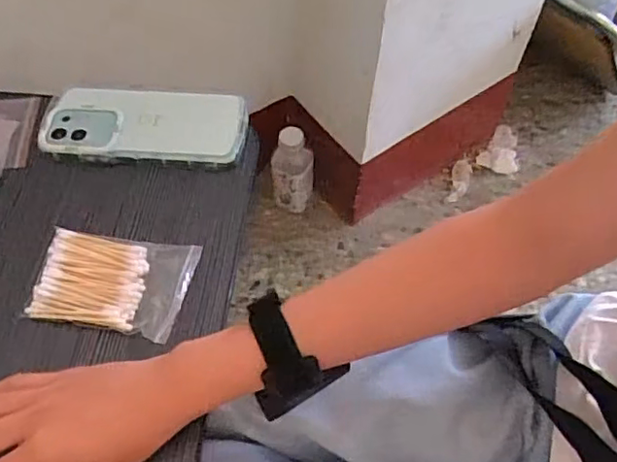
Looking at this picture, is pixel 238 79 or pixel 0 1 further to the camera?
pixel 238 79

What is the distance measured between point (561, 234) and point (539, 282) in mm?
37

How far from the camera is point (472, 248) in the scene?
0.35m

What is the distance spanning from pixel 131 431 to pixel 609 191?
29.8 cm

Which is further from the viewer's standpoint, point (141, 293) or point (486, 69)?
point (486, 69)

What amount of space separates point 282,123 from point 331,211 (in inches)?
7.01

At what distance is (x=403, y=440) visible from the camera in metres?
0.42

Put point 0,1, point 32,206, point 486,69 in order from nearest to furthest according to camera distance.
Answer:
point 32,206, point 0,1, point 486,69

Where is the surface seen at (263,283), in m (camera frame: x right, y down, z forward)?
(-0.075, 0.088, 0.965)

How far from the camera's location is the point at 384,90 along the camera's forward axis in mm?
824

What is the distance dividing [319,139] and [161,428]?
0.65m

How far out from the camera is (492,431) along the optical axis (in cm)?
42.4

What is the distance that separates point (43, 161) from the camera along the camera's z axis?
48.2 centimetres

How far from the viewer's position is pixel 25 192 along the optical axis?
469 millimetres

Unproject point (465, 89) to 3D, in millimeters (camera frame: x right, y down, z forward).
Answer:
(247, -222, 931)

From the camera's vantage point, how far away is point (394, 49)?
0.77 meters

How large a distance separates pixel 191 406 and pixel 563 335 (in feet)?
0.99

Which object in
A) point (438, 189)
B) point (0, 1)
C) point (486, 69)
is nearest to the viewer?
point (0, 1)

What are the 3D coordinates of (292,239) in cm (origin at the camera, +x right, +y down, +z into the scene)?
(-2.7, 1.4, 100.4)

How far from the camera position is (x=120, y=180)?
47.8 centimetres

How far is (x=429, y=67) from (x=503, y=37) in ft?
0.45

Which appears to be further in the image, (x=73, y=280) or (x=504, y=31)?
(x=504, y=31)

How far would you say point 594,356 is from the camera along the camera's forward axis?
42.8 cm
